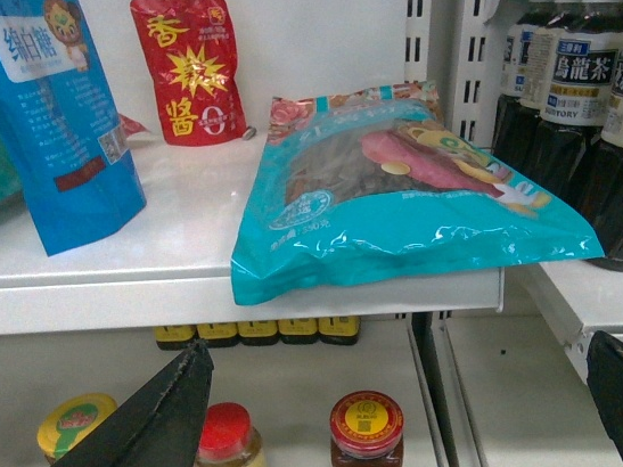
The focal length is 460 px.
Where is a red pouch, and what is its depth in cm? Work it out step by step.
Pixel: (183, 31)
Opposite edges: (150, 71), (235, 48)
Size in pixels = √((235 − 150)² + (71 − 48)²) = 88 px
True size ≈ 9.3 cm
Distance from the camera = focal length × true size ÷ size in pixels = 460 × 9.3 ÷ 88 = 48.6 cm
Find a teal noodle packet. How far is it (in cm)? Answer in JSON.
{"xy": [369, 194], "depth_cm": 28.0}
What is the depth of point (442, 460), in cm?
52.9
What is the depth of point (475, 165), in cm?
32.8
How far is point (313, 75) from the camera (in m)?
0.550
